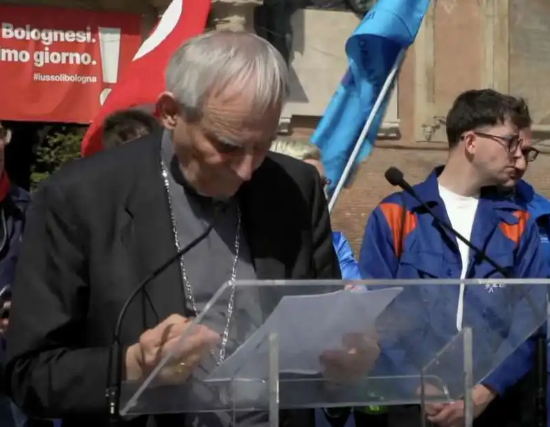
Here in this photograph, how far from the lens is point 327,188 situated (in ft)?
12.9

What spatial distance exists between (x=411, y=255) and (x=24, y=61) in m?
5.76

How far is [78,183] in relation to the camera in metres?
1.95

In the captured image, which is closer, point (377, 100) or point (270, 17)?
point (377, 100)

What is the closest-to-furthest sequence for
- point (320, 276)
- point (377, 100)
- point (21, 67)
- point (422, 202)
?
point (320, 276) < point (422, 202) < point (377, 100) < point (21, 67)

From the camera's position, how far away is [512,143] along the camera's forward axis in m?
3.18

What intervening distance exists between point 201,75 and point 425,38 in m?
8.67

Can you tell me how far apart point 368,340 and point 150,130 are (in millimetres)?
1450

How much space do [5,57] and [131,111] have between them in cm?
530

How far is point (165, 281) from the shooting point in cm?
190

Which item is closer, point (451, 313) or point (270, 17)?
point (451, 313)

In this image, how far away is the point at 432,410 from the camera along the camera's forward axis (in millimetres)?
2086

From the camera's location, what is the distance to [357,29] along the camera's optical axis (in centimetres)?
434

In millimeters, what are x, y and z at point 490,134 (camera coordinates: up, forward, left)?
(231, 3184, -633)

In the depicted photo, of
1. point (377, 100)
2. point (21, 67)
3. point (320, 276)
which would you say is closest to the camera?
point (320, 276)

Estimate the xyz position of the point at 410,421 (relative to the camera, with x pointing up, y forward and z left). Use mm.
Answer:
(-482, 2512, -313)

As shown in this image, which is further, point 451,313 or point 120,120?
point 120,120

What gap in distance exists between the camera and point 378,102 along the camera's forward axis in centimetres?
419

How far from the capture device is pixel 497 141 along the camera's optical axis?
10.4 feet

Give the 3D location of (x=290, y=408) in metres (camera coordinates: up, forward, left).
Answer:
(-0.33, 1.86, -0.03)

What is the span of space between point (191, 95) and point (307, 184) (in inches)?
15.3

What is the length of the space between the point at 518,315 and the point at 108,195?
76 cm

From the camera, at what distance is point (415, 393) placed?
1901 millimetres
